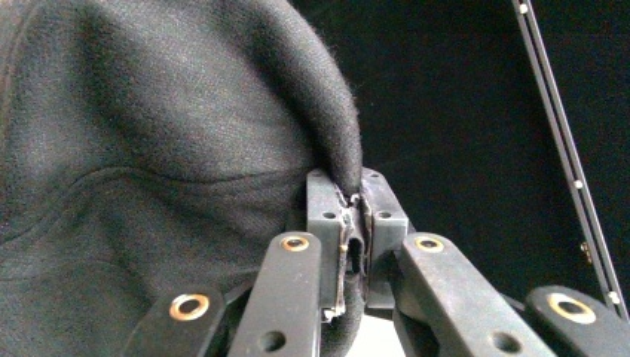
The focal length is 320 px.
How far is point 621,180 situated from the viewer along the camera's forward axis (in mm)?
860

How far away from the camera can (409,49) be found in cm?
110.1

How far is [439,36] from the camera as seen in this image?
1048mm

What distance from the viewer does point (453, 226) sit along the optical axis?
1119mm

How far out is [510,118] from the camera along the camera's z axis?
3.218ft

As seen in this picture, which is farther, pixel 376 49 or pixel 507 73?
pixel 376 49

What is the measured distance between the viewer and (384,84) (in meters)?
1.164

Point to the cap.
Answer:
(149,149)

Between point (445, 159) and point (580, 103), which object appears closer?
point (580, 103)

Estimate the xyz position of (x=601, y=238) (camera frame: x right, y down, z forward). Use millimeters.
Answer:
(805, 169, 901)

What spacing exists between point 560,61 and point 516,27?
0.158 meters

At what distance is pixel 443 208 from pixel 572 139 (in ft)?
1.374

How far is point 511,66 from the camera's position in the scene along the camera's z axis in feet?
3.141

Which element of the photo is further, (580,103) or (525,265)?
(525,265)

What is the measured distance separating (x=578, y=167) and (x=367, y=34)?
0.783m

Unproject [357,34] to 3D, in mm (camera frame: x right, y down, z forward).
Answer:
(155, -529, 1184)

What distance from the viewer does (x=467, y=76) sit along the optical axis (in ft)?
3.360

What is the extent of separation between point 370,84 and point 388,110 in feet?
0.395
